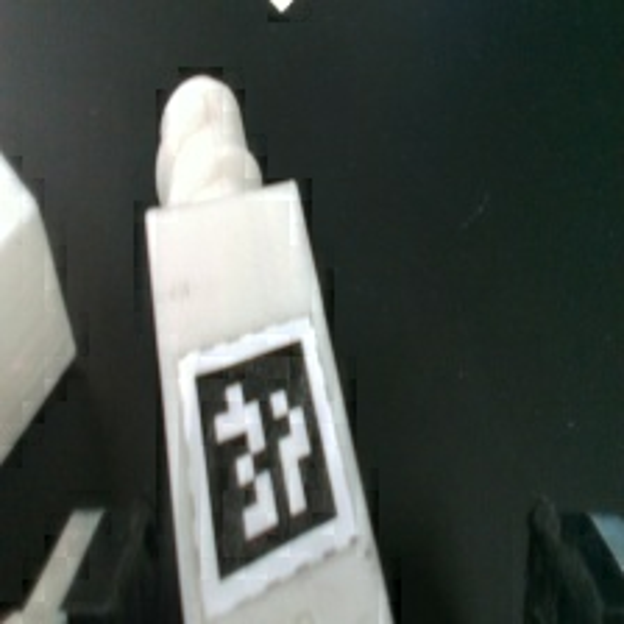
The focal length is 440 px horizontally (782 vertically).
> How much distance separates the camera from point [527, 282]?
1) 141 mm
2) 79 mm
1) 141 mm
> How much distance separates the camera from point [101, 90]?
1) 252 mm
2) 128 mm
2) 128 mm
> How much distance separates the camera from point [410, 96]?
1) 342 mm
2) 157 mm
2) 157 mm
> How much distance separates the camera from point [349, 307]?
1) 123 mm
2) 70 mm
1) 123 mm
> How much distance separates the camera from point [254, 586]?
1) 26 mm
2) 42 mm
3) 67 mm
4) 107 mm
3) 67 mm
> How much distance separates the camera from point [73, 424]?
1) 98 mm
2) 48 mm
1) 98 mm
